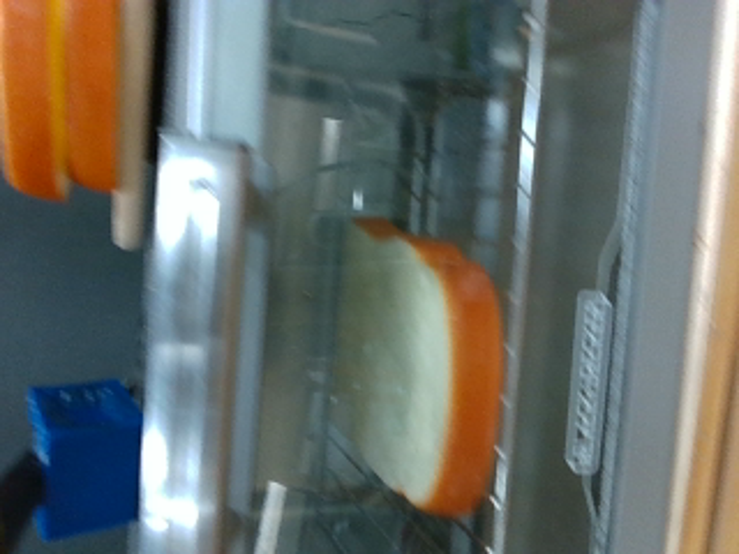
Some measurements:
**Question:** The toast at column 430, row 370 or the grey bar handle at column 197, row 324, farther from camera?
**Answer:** toast

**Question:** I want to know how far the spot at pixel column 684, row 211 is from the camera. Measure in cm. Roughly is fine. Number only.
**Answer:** 26

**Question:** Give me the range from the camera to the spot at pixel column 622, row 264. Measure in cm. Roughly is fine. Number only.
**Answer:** 26

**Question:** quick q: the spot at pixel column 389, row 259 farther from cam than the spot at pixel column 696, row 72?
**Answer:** yep

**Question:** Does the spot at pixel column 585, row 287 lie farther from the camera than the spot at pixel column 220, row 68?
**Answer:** yep

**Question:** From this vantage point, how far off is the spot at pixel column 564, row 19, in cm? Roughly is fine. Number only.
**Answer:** 26

